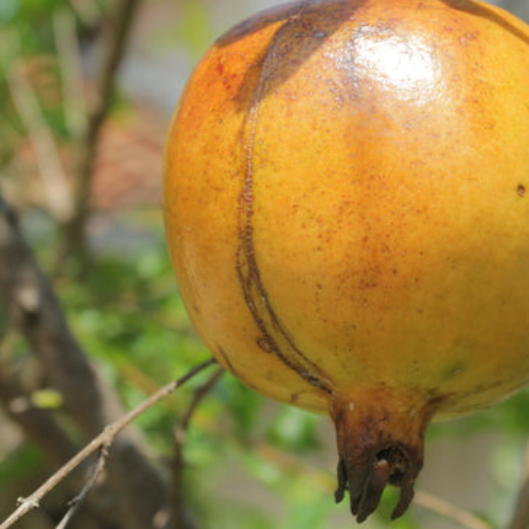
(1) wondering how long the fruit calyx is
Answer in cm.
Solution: 2.6
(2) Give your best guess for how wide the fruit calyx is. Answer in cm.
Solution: 1.7
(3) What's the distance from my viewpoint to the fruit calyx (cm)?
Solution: 30.5
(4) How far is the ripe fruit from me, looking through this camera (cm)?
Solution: 29.2
